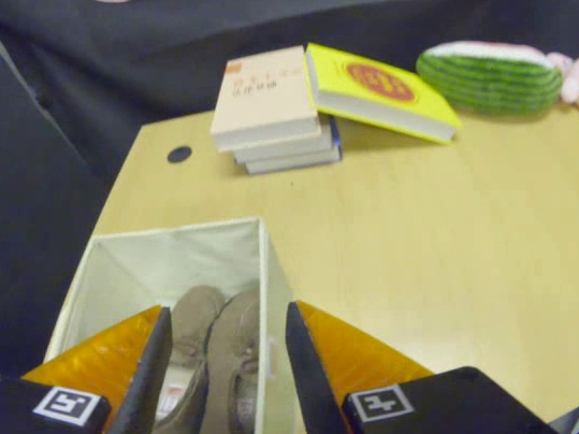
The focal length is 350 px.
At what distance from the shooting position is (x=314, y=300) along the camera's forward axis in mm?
433

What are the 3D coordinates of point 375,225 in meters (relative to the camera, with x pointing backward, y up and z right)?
(-0.488, -0.015, 0.122)

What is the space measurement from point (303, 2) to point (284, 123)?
1.298ft

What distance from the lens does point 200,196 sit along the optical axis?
1.974 ft

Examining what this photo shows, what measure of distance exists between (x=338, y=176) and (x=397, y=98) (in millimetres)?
176

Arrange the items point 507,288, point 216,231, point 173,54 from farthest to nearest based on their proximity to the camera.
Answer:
point 173,54 > point 507,288 > point 216,231

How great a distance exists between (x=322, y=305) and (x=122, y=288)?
0.236 meters

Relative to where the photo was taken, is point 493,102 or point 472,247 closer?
point 472,247

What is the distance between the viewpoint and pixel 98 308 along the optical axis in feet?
1.000

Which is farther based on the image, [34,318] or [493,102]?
[34,318]

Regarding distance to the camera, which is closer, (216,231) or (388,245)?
(216,231)

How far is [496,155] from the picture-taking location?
517 mm

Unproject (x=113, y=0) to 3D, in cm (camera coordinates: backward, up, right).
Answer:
(-56.8, 55.0, -37.5)

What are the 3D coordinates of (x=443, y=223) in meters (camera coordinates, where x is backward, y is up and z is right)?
(-0.465, -0.016, 0.217)

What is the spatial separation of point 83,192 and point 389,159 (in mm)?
827

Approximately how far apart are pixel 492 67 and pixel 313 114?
1.128 feet

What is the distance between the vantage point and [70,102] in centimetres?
77.1

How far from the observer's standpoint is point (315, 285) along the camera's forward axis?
17.55 inches

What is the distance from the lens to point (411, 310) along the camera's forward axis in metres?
0.397

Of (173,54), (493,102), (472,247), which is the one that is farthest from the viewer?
(173,54)

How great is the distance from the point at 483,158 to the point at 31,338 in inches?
44.86

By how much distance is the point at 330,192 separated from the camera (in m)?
0.544

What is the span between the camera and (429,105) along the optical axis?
0.542m
